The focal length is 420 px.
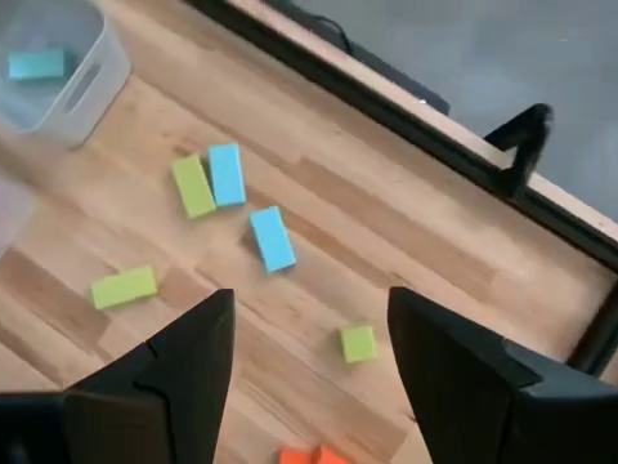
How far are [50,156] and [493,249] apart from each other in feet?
1.553

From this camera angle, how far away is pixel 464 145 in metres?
0.426

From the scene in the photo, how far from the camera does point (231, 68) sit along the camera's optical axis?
0.441m

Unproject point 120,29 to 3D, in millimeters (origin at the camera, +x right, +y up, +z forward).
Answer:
(-207, 223, 441)

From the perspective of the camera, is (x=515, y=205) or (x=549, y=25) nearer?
(x=515, y=205)

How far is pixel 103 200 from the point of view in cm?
42.6

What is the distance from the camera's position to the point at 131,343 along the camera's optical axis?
41.5 centimetres

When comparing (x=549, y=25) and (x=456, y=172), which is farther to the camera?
(x=549, y=25)

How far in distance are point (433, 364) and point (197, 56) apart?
44.2 centimetres

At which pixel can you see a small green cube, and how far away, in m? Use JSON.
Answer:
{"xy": [358, 340], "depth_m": 0.392}

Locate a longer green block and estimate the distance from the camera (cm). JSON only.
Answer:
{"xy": [124, 286], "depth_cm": 40.5}

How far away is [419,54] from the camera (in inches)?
52.80

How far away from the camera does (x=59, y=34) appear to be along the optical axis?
435mm

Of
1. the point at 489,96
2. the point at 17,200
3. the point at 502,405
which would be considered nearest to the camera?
the point at 502,405

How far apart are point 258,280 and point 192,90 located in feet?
0.700

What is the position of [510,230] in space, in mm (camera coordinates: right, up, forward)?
(202, 2, 435)

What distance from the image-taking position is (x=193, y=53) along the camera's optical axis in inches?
17.38

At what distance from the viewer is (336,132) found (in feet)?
1.439

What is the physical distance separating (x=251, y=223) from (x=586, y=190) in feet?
4.148
